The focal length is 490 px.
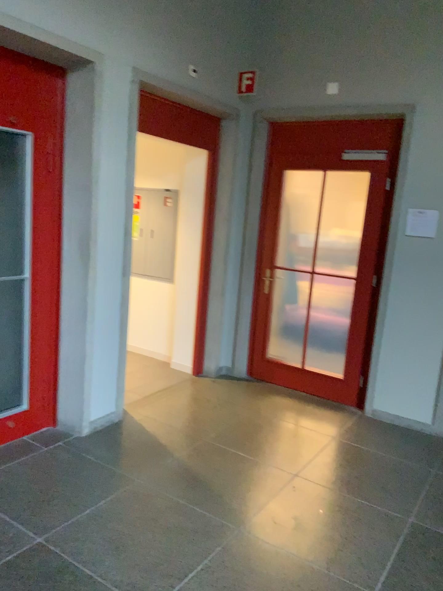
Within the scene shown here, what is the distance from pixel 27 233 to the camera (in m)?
3.18

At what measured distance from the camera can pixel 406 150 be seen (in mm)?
3713

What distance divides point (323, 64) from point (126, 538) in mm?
3691

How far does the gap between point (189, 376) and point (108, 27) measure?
2.94m

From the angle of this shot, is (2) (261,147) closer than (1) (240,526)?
No

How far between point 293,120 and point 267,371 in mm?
2269

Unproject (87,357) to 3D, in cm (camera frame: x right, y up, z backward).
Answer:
(-89, -46, -330)

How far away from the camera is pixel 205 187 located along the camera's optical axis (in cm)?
441

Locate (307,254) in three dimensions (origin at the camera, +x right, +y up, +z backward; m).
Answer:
(0.76, 0.31, -4.34)

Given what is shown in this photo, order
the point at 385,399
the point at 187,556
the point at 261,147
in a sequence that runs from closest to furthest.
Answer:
1. the point at 187,556
2. the point at 385,399
3. the point at 261,147

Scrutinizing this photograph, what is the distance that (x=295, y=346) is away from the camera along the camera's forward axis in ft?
14.8

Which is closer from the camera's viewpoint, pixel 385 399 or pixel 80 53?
pixel 80 53

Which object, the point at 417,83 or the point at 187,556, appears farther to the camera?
the point at 417,83

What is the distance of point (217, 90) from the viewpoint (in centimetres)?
417

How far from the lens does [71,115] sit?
3027mm

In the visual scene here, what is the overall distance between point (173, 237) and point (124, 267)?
4.34ft

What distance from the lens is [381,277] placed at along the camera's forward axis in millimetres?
3930

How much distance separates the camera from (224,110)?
428 cm

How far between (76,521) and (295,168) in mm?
3199

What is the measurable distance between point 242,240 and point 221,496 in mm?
2487

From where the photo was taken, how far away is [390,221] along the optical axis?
386 centimetres

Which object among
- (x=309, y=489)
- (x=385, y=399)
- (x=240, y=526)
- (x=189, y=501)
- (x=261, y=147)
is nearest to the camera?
(x=240, y=526)

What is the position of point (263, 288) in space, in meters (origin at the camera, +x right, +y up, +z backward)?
(0.40, 0.00, -4.61)
